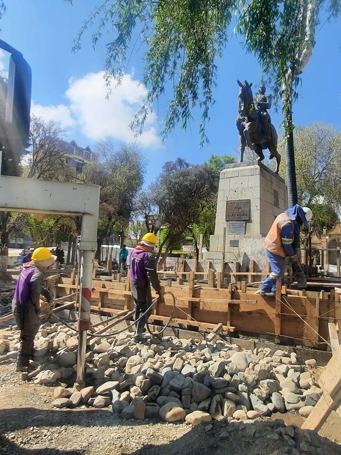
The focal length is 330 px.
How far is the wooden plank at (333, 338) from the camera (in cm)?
375.0
